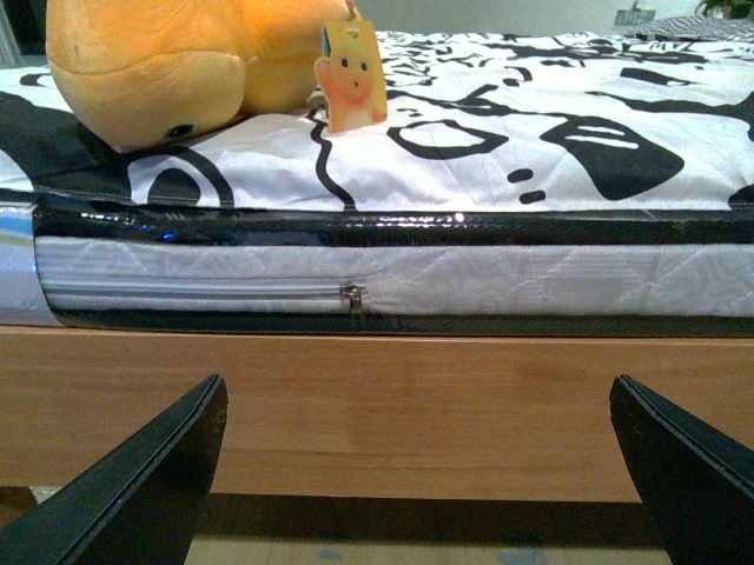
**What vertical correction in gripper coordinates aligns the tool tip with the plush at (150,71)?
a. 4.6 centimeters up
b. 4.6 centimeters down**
a

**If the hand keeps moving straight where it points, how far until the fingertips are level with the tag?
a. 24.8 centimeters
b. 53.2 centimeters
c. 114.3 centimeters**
a

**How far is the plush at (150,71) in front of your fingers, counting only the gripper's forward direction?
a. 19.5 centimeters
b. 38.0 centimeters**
a

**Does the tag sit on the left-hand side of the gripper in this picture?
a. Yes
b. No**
a

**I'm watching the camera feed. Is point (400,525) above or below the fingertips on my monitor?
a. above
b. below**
b

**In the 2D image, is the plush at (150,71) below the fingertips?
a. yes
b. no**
b

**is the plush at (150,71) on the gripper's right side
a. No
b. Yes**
a

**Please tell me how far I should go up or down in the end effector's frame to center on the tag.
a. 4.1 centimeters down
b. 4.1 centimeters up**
b

